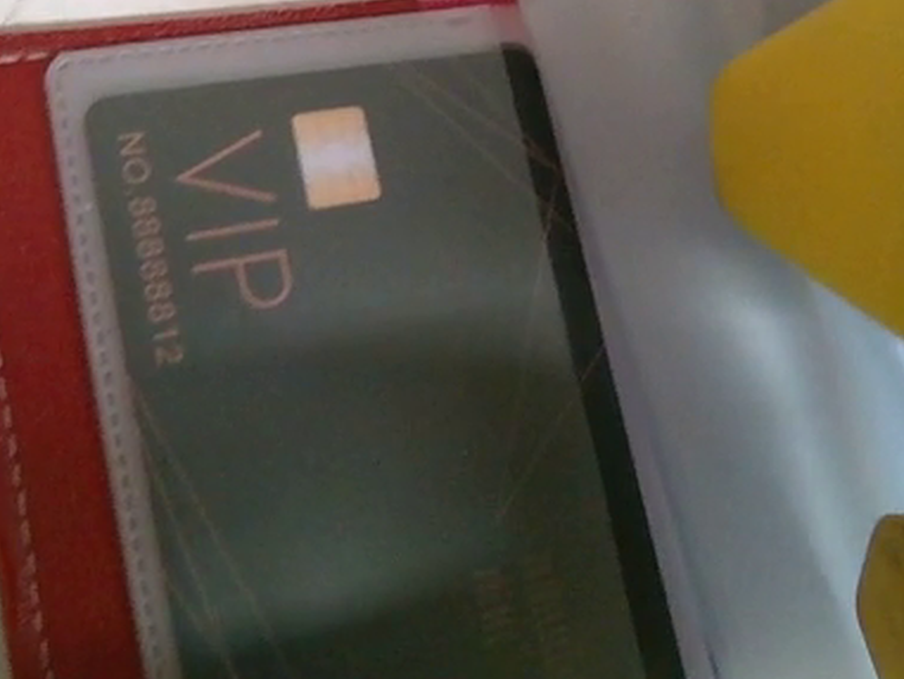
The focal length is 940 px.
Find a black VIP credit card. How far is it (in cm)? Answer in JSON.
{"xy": [409, 561], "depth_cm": 9.9}
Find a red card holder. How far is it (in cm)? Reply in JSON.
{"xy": [67, 616], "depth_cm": 9.2}
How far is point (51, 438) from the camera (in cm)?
9.5
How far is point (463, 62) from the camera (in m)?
0.113
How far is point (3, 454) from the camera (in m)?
0.094
